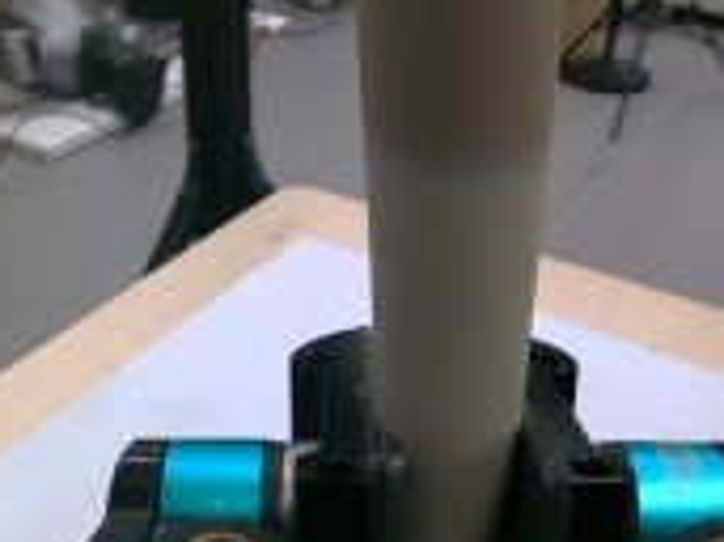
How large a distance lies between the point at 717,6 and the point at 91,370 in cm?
326.4

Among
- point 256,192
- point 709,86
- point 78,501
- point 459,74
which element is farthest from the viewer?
point 709,86

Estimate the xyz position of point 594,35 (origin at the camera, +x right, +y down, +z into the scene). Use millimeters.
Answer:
(726, -727, 2983)

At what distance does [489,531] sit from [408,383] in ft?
0.06

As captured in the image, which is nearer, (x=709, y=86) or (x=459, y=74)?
(x=459, y=74)

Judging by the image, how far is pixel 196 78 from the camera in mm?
1434

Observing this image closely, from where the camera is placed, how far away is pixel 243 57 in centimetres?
144.0

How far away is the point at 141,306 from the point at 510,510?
1.775 feet

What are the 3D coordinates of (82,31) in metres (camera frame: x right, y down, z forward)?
(-0.725, -0.614, 2.427)

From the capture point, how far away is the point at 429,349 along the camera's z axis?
7.7 cm

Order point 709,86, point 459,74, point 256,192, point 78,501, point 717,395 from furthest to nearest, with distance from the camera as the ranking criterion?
1. point 709,86
2. point 256,192
3. point 717,395
4. point 78,501
5. point 459,74

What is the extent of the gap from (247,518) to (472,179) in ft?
0.12

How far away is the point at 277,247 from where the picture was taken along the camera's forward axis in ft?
2.23

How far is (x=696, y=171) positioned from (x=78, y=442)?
2139 mm

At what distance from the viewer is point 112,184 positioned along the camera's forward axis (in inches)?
85.09

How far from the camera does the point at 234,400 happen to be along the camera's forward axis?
1.654 feet

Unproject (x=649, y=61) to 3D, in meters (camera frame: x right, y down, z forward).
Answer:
(0.919, -0.663, 3.049)

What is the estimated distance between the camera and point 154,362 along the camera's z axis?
0.53 metres

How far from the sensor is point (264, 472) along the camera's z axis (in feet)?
0.27

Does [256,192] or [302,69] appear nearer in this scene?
[256,192]

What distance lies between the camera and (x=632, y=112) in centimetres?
266.1

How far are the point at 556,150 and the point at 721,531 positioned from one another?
94.76 inches

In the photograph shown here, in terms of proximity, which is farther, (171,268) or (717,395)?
(171,268)
